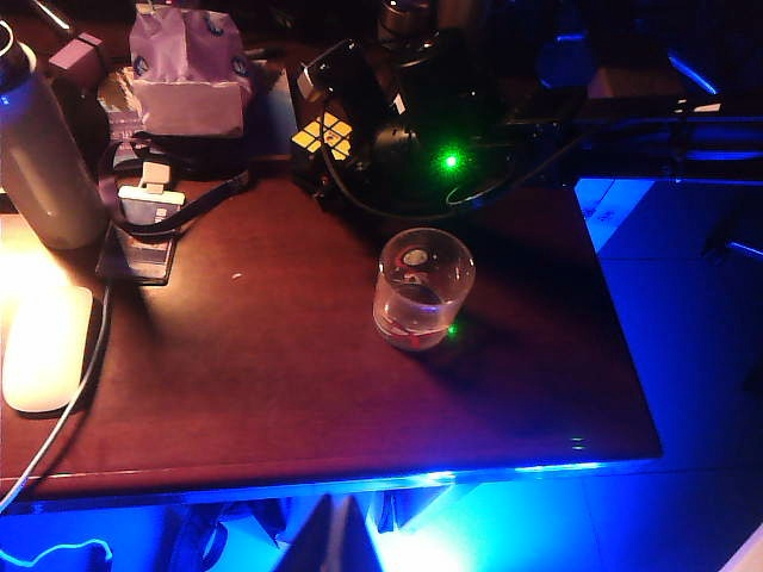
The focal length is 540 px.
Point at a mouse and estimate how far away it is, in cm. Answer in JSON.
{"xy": [45, 342], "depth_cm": 44.6}
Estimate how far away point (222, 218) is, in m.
0.550
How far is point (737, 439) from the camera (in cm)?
137.7
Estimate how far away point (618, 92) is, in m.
0.691
